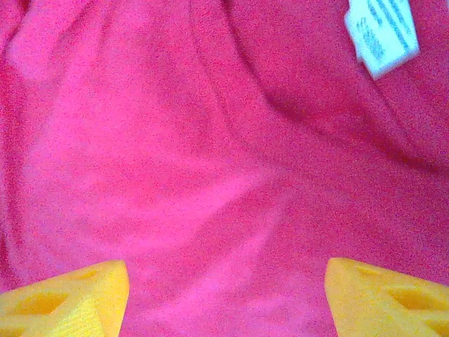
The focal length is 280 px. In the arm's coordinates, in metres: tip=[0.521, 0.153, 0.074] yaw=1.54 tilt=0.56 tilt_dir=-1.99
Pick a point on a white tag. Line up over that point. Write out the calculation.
White tag: pixel (381, 34)
Spot straight below the gripper: (281, 212)
Offset right in the image ≈ 0.036 m
Offset up in the image ≈ 0.078 m
Image right, in the arm's axes = (cos(yaw), sin(yaw)) = (cos(1.54), sin(1.54)) = (0.031, 1.000)
Image up, in the arm's axes = (-sin(yaw), cos(yaw)) = (-1.000, 0.031)
Move = offset right × image right + offset up × image up = 0.036 × (0.031, 1.000) + 0.078 × (-1.000, 0.031) = (-0.077, 0.038) m
Target = tip + move = (0.521, 0.153) + (-0.077, 0.038) = (0.444, 0.191) m
Length of the move = √((-0.077)² + 0.038²) = 0.086 m
Lined up already (within 0.02 m)? 0.086 ≥ 0.02, so no
